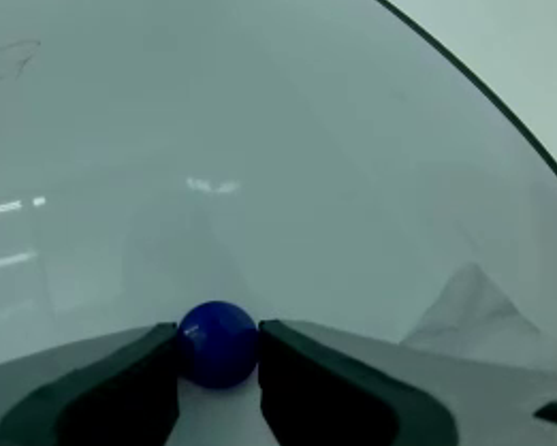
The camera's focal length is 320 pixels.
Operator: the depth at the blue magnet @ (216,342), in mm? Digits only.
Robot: 109
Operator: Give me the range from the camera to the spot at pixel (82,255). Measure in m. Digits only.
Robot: 0.11
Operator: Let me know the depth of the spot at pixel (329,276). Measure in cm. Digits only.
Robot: 15
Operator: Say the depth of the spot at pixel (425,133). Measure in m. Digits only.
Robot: 0.24
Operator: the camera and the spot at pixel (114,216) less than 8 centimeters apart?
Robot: No
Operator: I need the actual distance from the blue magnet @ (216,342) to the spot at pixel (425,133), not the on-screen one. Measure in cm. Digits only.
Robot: 22
